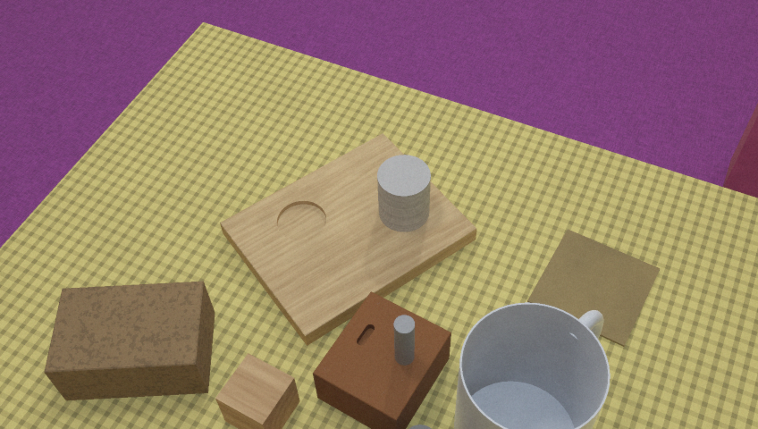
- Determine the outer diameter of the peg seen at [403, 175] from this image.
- 42 mm
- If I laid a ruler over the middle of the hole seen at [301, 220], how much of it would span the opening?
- 41 mm
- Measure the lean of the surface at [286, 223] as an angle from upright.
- 90 deg
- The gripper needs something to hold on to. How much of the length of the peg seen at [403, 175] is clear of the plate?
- 47 mm
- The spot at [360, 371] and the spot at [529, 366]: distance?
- 119 mm
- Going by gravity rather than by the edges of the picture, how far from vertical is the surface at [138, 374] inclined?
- 0 deg
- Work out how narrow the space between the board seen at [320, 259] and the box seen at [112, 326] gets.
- 42 mm
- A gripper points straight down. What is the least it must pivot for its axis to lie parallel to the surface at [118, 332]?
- 90 deg
